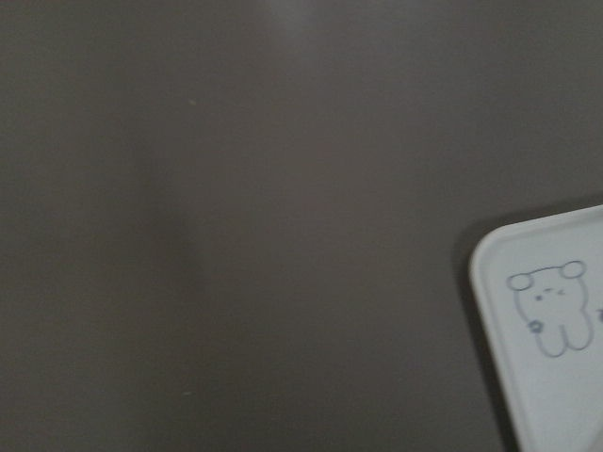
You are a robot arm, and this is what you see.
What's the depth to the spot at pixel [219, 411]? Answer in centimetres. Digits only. 29.8
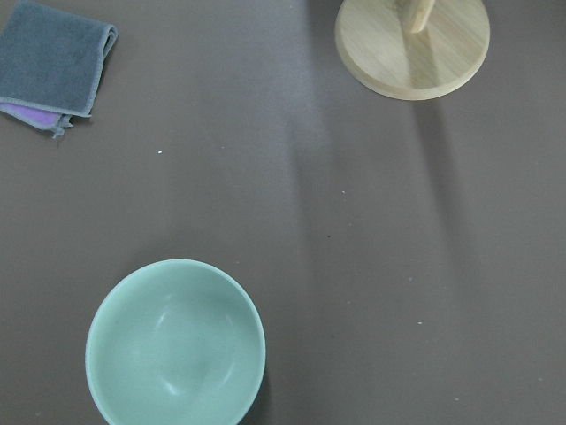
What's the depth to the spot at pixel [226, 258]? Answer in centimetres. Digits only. 37.4
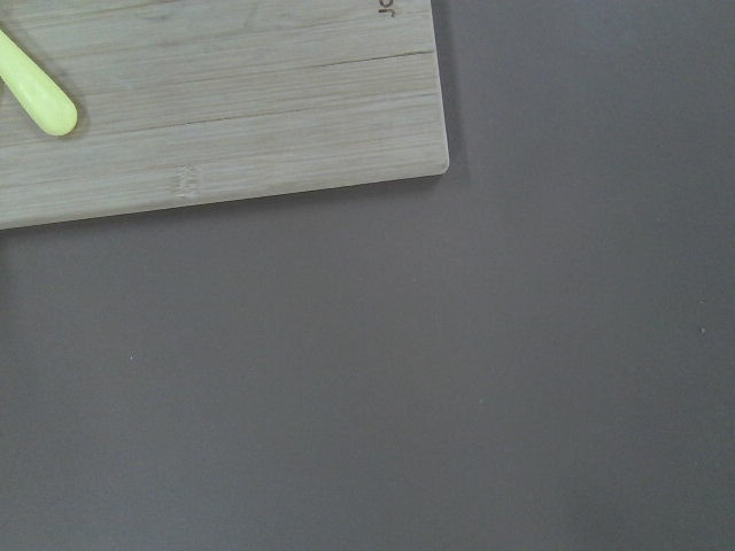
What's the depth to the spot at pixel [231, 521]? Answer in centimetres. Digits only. 30.8
